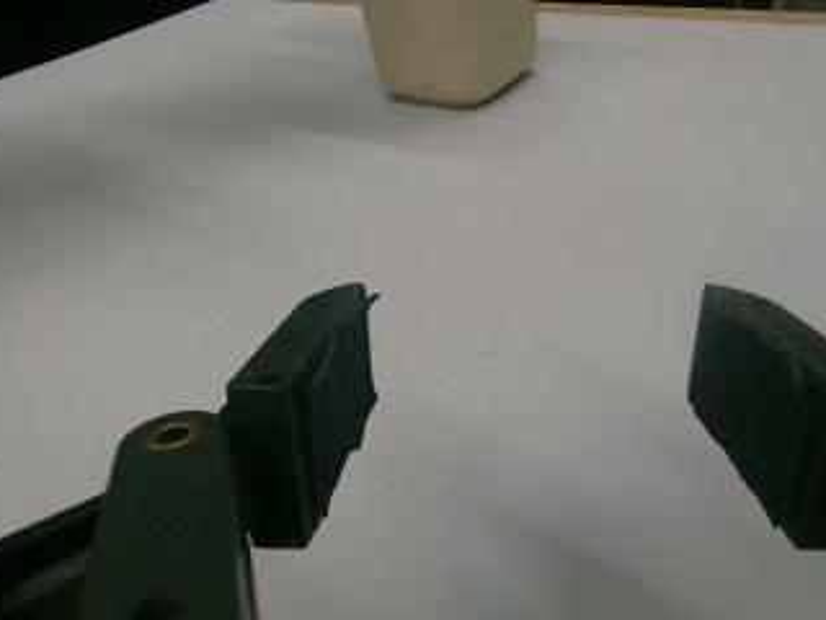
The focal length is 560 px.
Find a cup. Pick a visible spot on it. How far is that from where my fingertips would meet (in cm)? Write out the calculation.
Where the fingertips would meet: pixel (530, 352), depth ~ 11.2 cm
Cup: pixel (455, 47), depth ~ 29.2 cm
Ahead = object depth - fingertip depth = 29.2 - 11.2 = 18.0 cm
Right of the fingertips ~ -2.5 cm
Down from the fingertips ~ -14.6 cm
Straight-line distance = sqrt(ahead**2 + right**2 + down**2) = sqrt(18.0**2 + (-2.5)**2 + (-14.6)**2) = 23.3 cm
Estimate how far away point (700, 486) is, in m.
0.135
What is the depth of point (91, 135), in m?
0.361
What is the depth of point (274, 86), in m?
0.387
